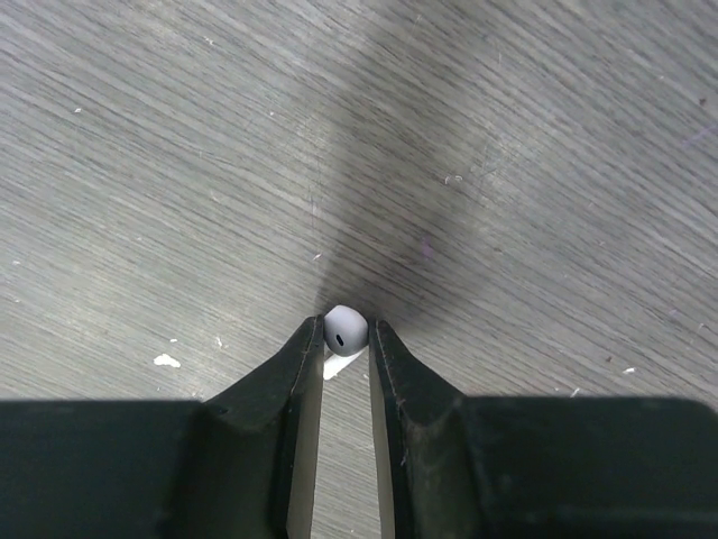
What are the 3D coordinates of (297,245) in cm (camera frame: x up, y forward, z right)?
(0.9, 13.9, -1.7)

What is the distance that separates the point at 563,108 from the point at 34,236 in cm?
16.9

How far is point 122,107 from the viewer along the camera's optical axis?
12.2 cm

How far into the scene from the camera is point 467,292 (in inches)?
5.54

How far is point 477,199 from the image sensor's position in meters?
0.124

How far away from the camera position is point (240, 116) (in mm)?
119

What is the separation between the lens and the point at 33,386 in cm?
19.4

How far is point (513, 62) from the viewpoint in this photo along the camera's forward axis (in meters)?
0.105

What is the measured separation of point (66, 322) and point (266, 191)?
10.4cm

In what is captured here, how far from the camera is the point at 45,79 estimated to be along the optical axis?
0.120m

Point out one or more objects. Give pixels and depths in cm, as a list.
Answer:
- white earbud (344, 327): 14.2 cm

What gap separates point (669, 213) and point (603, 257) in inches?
0.78

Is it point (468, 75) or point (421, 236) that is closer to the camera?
point (468, 75)

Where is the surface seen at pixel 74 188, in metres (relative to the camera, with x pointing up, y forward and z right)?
(0.027, 0.137, -0.088)

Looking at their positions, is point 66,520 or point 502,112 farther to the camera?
point 502,112

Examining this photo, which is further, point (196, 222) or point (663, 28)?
point (196, 222)

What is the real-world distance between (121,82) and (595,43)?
12.0 cm

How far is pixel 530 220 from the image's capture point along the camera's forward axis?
125mm
